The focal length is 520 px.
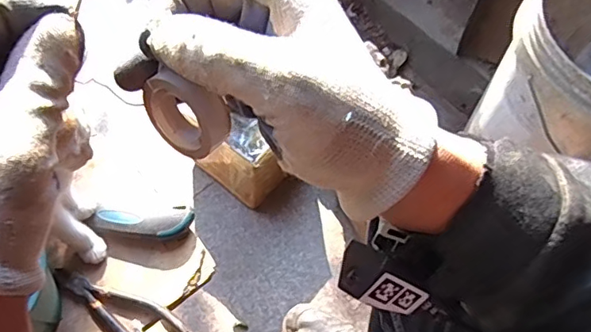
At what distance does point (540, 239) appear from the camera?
269 mm

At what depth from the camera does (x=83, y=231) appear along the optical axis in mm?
509

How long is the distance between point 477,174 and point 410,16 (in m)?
1.055

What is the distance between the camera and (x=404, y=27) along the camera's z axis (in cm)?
126.2

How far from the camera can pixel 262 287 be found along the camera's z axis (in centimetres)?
85.0

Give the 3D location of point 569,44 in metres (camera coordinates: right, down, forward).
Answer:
(0.448, -0.200, 0.959)

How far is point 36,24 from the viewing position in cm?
20.0

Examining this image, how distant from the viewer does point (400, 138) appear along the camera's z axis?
0.237 metres

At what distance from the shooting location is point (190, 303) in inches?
32.05

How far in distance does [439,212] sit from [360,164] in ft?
0.195

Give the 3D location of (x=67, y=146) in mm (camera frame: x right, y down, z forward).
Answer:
(-170, -15, 365)

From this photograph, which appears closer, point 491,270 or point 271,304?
point 491,270

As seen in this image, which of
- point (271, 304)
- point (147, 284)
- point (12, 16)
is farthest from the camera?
point (271, 304)

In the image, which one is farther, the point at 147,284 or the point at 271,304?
the point at 271,304

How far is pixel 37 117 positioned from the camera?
0.193 metres

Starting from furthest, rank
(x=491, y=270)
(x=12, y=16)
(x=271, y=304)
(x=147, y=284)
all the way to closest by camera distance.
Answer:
1. (x=271, y=304)
2. (x=147, y=284)
3. (x=491, y=270)
4. (x=12, y=16)

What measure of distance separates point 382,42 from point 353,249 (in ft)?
3.518

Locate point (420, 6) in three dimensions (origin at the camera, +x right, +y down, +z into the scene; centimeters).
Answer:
(27.3, -36.0, 125.8)

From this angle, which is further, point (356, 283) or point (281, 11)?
point (356, 283)

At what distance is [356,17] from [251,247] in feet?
2.211

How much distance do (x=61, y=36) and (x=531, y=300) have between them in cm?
26.6

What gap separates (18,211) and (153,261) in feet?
1.196

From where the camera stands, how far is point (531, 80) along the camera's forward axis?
0.747 metres
